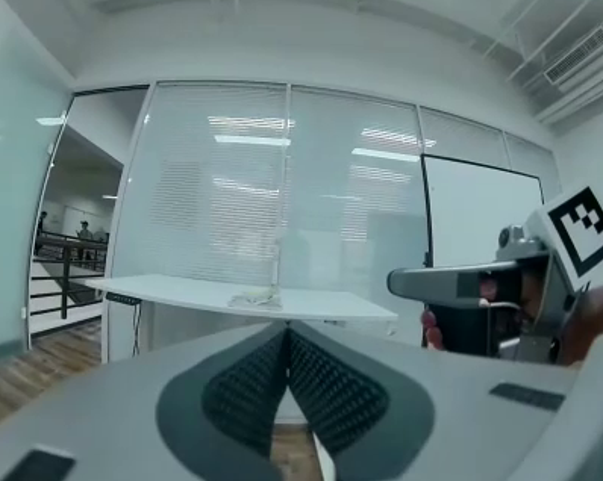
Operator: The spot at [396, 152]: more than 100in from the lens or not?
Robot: no
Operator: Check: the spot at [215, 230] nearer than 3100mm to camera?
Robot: yes
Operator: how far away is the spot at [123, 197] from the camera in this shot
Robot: The depth is 120.2cm.
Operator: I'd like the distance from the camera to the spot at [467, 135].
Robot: Depth: 155.9cm.
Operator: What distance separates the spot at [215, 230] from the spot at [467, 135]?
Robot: Close to 207.0cm.
